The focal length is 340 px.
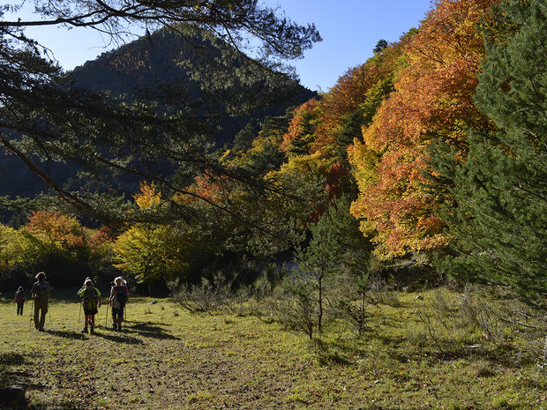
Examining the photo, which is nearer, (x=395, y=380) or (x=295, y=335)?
(x=395, y=380)

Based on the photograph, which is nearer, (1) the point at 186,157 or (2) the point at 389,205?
(1) the point at 186,157

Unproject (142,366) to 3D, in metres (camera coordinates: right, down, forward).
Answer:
(-2.92, 3.60, 7.59)

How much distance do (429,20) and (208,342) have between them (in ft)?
44.6

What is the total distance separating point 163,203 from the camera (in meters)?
7.17

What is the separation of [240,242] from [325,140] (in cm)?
1415

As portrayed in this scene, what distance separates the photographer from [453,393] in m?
5.46

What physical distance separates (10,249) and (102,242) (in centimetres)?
1002

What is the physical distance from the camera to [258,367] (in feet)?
24.9

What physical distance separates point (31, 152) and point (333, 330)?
8.88 m

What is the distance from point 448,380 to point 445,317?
3.77 m

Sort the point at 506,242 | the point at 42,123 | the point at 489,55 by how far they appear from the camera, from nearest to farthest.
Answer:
the point at 506,242 < the point at 42,123 < the point at 489,55

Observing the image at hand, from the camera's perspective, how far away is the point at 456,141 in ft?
34.2

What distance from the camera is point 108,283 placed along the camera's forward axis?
34140 mm

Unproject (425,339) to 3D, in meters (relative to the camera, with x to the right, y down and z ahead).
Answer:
(3.41, 3.01, 7.82)

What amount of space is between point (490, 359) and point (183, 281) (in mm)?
19409

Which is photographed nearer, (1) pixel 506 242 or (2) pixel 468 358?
(1) pixel 506 242

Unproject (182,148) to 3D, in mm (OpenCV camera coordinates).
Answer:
(-1751, -1080, 6542)

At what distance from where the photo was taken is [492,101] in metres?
6.47

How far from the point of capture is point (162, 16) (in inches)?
257

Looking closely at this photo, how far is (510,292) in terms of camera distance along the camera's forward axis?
6.16 m

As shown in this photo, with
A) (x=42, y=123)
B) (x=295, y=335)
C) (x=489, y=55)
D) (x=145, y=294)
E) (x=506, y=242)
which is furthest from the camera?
(x=145, y=294)

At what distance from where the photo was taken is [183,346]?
30.6ft
